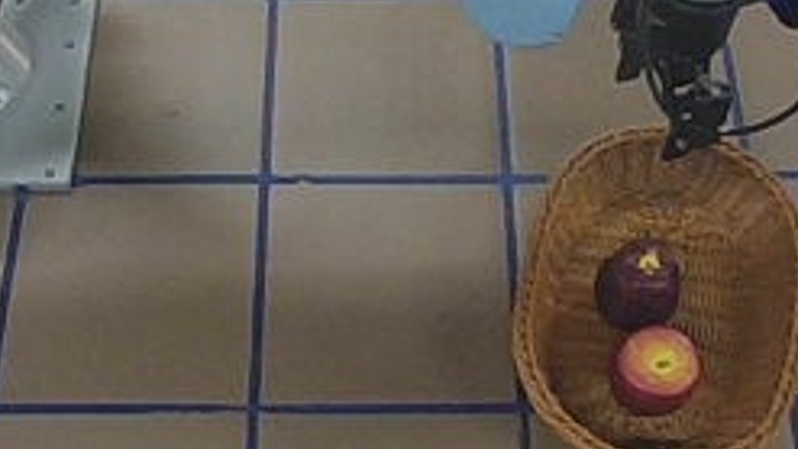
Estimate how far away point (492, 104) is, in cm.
122.7
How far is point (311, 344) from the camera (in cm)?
109.7
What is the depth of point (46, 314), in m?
1.11
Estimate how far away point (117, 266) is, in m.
1.14
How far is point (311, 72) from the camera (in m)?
1.25
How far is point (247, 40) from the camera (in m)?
1.27
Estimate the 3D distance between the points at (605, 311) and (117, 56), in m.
0.58
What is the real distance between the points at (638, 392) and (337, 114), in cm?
42.9
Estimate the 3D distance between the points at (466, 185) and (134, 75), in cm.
37.1
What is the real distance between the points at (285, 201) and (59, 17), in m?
0.33
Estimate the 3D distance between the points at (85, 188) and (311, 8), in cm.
31.8
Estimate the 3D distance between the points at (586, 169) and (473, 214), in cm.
12.2
